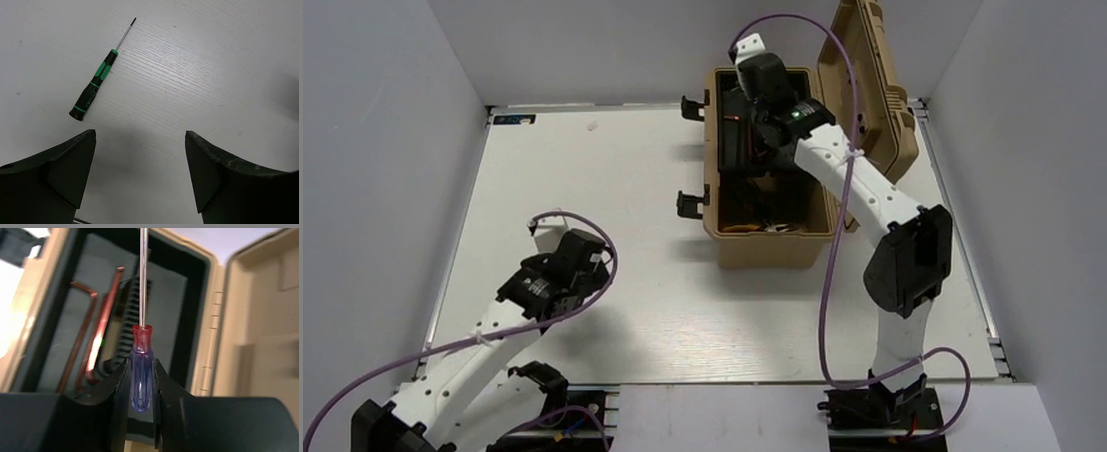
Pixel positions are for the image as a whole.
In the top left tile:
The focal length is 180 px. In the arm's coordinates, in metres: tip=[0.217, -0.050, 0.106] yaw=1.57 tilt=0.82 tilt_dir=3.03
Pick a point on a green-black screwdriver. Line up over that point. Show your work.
Green-black screwdriver: pixel (93, 88)
Spot straight below the gripper: (134, 120)
Gap right in the image: about -0.050 m
Gap up in the image: about 0.041 m
Image right, in the arm's axes = (cos(yaw), sin(yaw)) = (cos(1.57), sin(1.57)) = (0.001, 1.000)
Image up, in the arm's axes = (-sin(yaw), cos(yaw)) = (-1.000, 0.001)
Move = gap right * image right + gap up * image up = -0.050 * (0.001, 1.000) + 0.041 * (-1.000, 0.001) = (-0.041, -0.050) m
Target = tip + move = (0.217, -0.050) + (-0.041, -0.050) = (0.176, -0.100) m
Distance to move = sqrt((-0.041)^2 + (-0.050)^2) = 0.065 m
Already lined up (within 0.02 m)? 0.065 >= 0.02, so no
